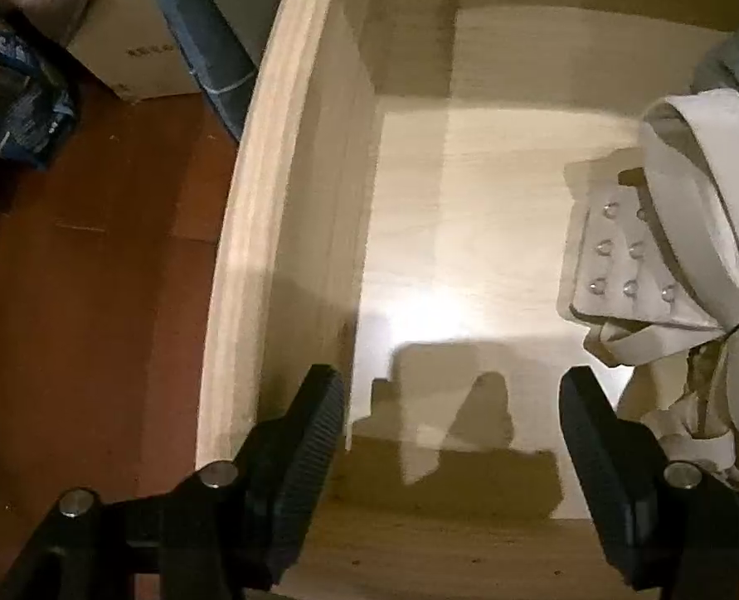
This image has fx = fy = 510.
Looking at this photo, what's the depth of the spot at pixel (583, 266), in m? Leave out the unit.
0.156
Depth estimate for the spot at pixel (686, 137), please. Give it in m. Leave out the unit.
0.120
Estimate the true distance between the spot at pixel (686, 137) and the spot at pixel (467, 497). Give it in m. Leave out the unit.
0.138
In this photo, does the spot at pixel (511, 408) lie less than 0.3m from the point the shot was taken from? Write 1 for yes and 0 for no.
1
